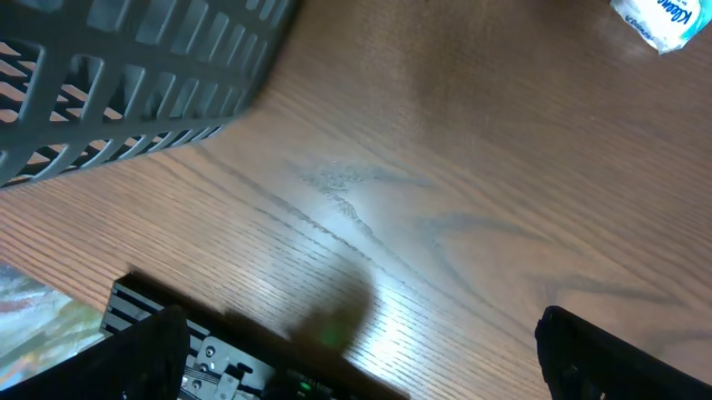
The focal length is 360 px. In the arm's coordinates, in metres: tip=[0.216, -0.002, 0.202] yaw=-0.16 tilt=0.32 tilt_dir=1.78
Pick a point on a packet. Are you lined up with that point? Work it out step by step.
Packet: pixel (669, 21)
Going straight down, the gripper lands at: (387, 202)
Error right in the picture: about 0.181 m
Error up in the picture: about 0.130 m
Picture right, in the arm's axes = (cos(yaw), sin(yaw)) = (cos(-0.16), sin(-0.16)) = (0.987, -0.159)
Picture up, in the arm's axes = (-sin(yaw), cos(yaw)) = (0.159, 0.987)
Move = error right * picture right + error up * picture up = 0.181 * (0.987, -0.159) + 0.130 * (0.159, 0.987) = (0.199, 0.100) m
New position = tip + move = (0.216, -0.002) + (0.199, 0.100) = (0.415, 0.098) m
Distance to move = sqrt(0.199^2 + 0.100^2) = 0.223 m
Lined up (within 0.02 m)? 0.223 >= 0.02, so no
